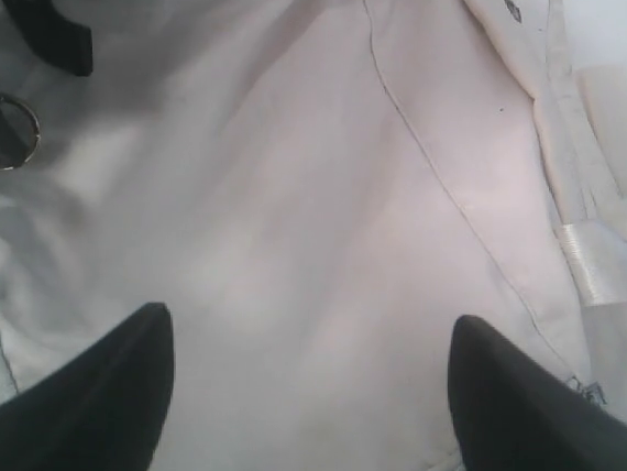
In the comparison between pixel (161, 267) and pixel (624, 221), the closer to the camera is pixel (161, 267).
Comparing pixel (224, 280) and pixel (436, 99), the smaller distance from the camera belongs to pixel (224, 280).
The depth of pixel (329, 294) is ten inches.
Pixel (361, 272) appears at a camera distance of eleven inches.
